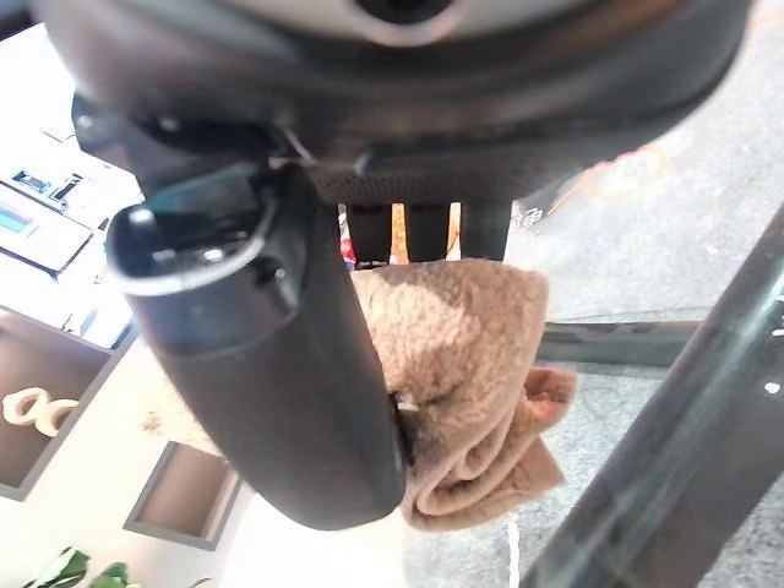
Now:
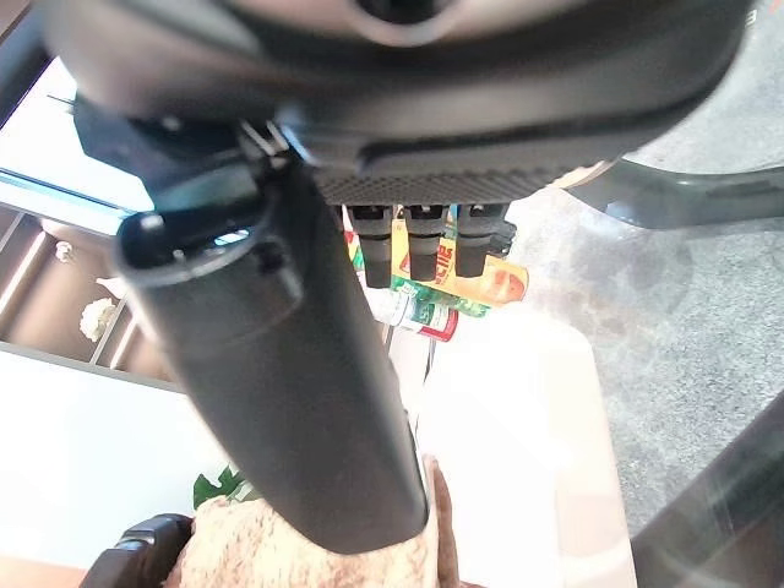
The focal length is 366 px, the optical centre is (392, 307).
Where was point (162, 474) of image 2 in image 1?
out of view
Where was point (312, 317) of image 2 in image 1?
on the gripper
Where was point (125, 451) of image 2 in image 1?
out of view
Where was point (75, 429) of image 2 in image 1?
out of view
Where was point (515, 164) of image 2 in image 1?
on the gripper
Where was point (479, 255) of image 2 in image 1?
moved
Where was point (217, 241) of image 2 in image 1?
moved
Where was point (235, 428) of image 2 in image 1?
on the gripper
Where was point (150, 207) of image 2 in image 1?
on the gripper
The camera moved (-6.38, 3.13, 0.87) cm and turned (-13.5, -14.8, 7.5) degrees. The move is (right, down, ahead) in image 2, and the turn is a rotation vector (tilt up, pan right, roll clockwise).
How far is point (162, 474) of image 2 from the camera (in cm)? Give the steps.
In image 1: out of view, so can't triangulate
Depth by eye ≈ 123.3 cm
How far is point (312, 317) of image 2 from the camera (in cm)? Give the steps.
In image 1: it moves with the camera, so can't triangulate
Depth by eye ≈ 5.8 cm
